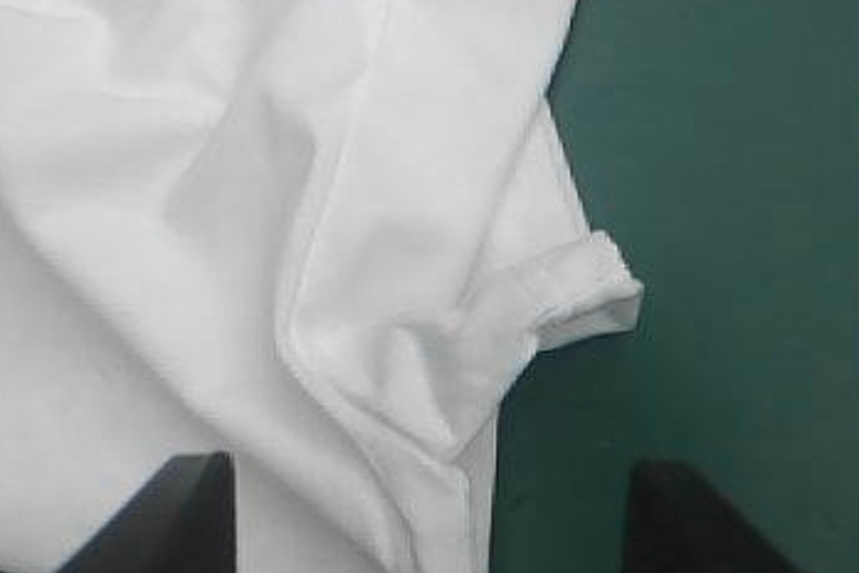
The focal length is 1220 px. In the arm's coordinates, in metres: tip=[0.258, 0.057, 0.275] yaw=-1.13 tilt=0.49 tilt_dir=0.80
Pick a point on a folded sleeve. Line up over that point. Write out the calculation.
Folded sleeve: pixel (576, 295)
Spot straight below the gripper: (553, 422)
Error right in the picture ≈ 0.006 m
Error up in the picture ≈ 0.033 m
Picture right, in the arm's axes = (cos(yaw), sin(yaw)) = (cos(-1.13), sin(-1.13)) = (0.427, -0.904)
Picture up, in the arm's axes = (-sin(yaw), cos(yaw)) = (0.904, 0.427)
Move = error right × picture right + error up × picture up = 0.006 × (0.427, -0.904) + 0.033 × (0.904, 0.427) = (0.032, 0.009) m
Goal = tip + move = (0.258, 0.057) + (0.032, 0.009) = (0.290, 0.066) m
Length of the move = √(0.032² + 0.009²) = 0.033 m
Already lined up (within 0.02 m)? 0.033 ≥ 0.02, so no
